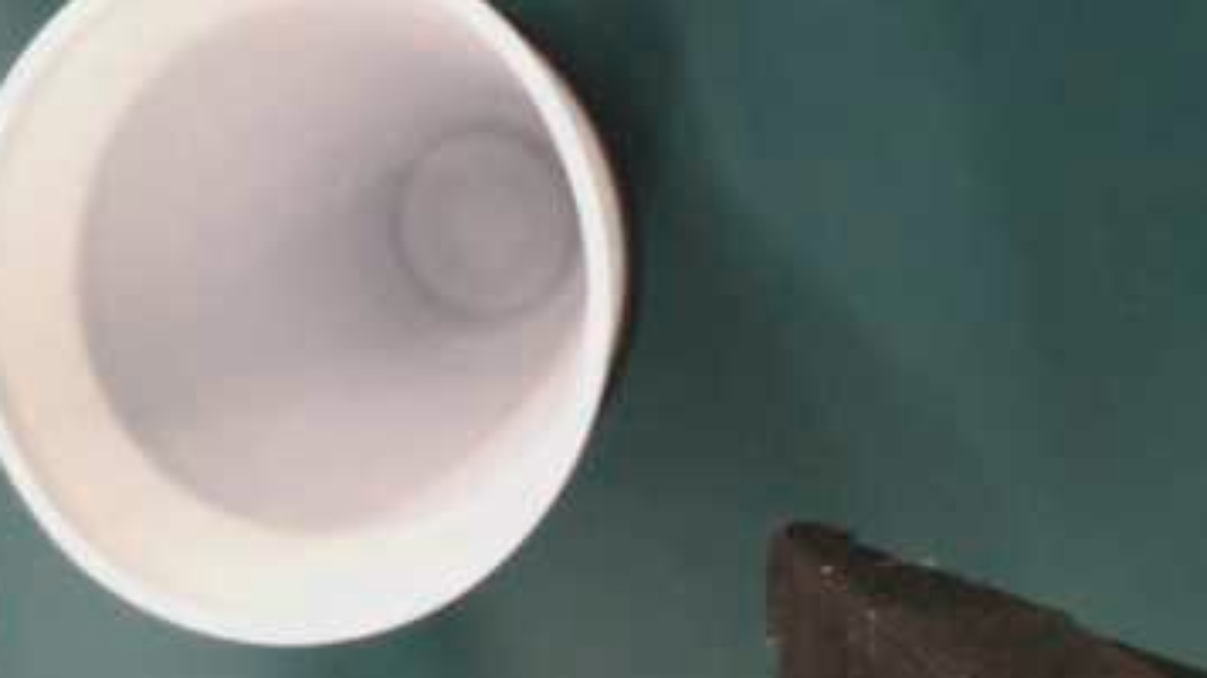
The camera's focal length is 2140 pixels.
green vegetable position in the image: No green vegetable in this image
paper cup (x, y): (296, 283)
